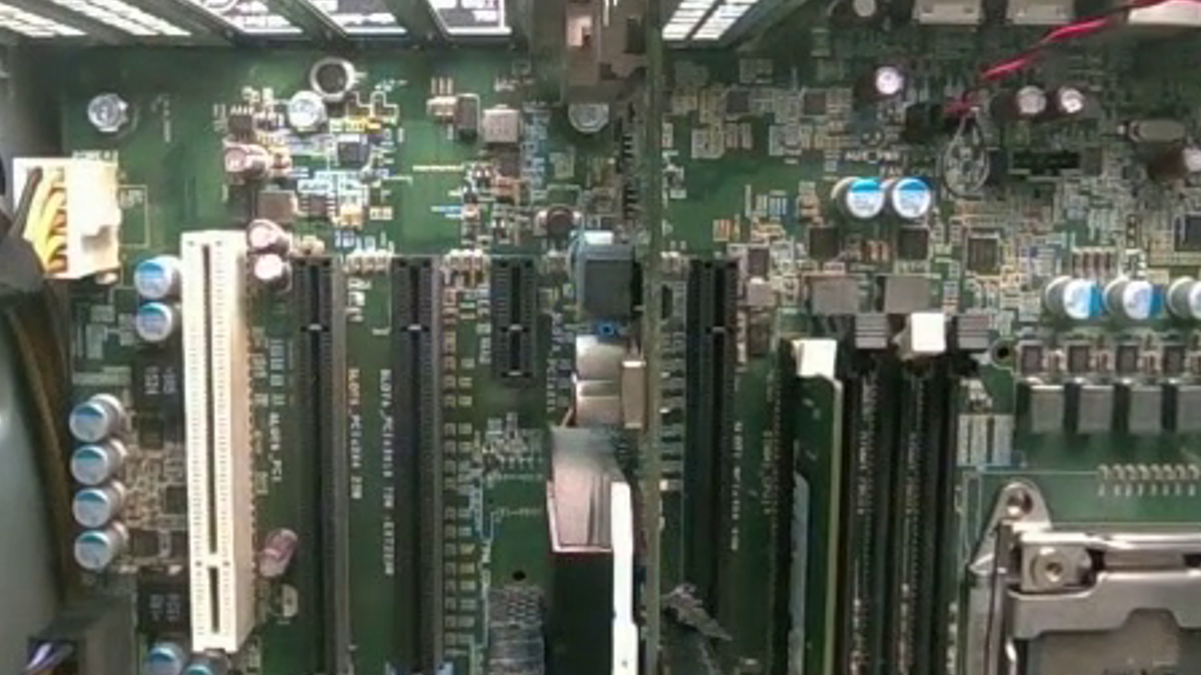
Scanning the photo from its right edge to its left, does the centre come after or before the white connector strip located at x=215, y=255?
Answer:
before
If the white connector strip were pushed a little toward the right edge of the frame, would it get farther from the centre?
Answer:
no
